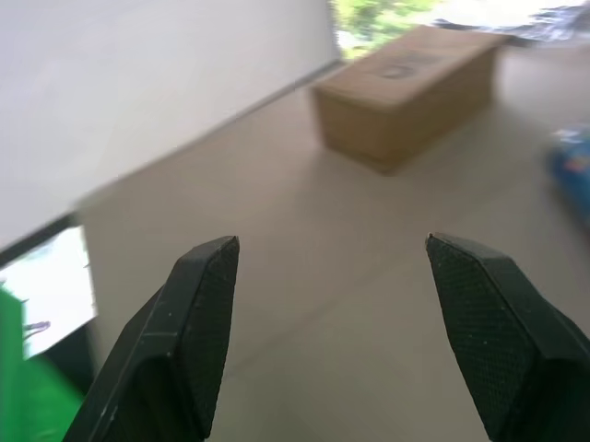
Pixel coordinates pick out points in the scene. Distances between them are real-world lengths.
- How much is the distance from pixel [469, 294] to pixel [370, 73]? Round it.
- 41 cm
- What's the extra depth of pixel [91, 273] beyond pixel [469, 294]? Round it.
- 35 cm
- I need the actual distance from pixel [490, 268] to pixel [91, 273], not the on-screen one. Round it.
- 45 cm
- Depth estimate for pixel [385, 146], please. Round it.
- 40 cm
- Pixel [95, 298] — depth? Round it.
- 39 cm
